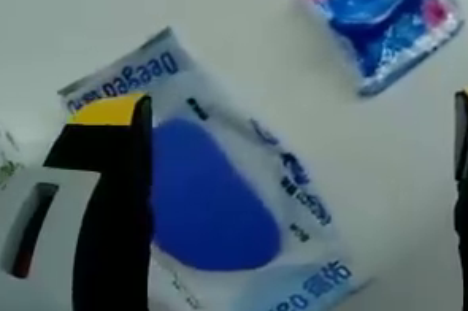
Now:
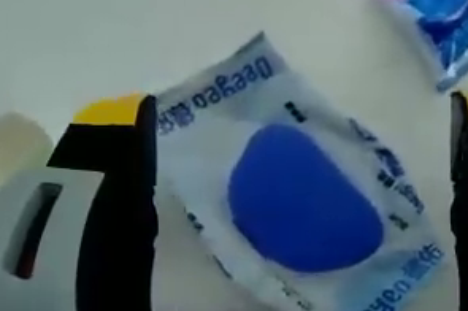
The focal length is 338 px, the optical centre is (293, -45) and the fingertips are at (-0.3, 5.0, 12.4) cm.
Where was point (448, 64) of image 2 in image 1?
[374, 68]
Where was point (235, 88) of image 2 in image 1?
[140, 80]
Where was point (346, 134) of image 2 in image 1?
[248, 134]
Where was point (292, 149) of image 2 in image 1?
[193, 146]
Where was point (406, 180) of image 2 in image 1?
[310, 189]
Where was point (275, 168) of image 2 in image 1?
[176, 164]
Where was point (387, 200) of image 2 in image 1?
[288, 208]
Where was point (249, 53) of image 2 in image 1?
[155, 47]
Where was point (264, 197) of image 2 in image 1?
[165, 192]
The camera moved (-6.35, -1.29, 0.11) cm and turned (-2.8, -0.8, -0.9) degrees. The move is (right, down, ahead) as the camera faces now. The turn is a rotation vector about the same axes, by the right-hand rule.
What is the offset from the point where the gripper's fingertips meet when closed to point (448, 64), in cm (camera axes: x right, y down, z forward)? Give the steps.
Match in image 1: (374, 68)
Lens distortion: too large to triangulate
Estimated depth ≈ 24.5 cm
Right of the camera ≈ 12.7 cm
Down from the camera ≈ 8.8 cm
Offset = (right, down, depth) − fingertips = (12.7, 8.8, 24.5) − (-0.3, 5.0, 12.4) = (13.0, 3.8, 12.1) cm
Between the fingers? no
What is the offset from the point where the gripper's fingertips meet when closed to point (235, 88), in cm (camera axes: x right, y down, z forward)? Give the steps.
Match in image 1: (140, 80)
Lens distortion: too large to triangulate
Estimated depth ≈ 20.4 cm
Right of the camera ≈ -3.7 cm
Down from the camera ≈ 8.5 cm
Offset = (right, down, depth) − fingertips = (-3.7, 8.5, 20.4) − (-0.3, 5.0, 12.4) = (-3.4, 3.5, 8.0) cm
Between the fingers? no
